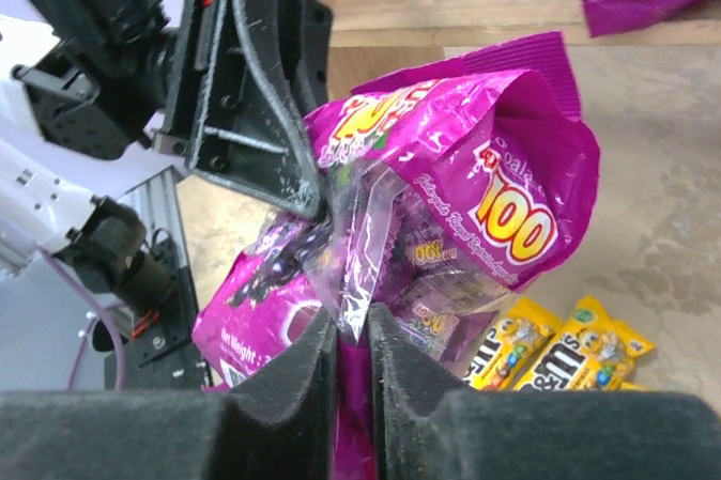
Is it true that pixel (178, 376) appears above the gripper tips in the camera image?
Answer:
No.
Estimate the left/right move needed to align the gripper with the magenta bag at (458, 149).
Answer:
3.2 cm right, roughly.
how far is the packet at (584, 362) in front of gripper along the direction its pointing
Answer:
Something like 7.7 cm.
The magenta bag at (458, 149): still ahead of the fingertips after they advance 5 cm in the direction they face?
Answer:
No
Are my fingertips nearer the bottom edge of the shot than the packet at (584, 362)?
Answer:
No.
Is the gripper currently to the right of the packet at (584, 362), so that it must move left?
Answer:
No
